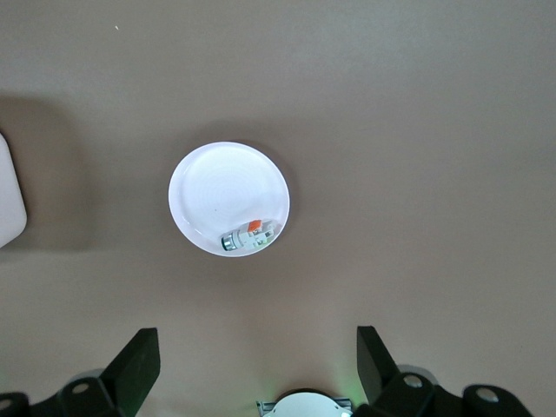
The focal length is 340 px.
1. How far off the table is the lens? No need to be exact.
49 cm
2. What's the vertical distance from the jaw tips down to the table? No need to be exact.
36 cm
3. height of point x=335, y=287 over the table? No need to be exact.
0 cm
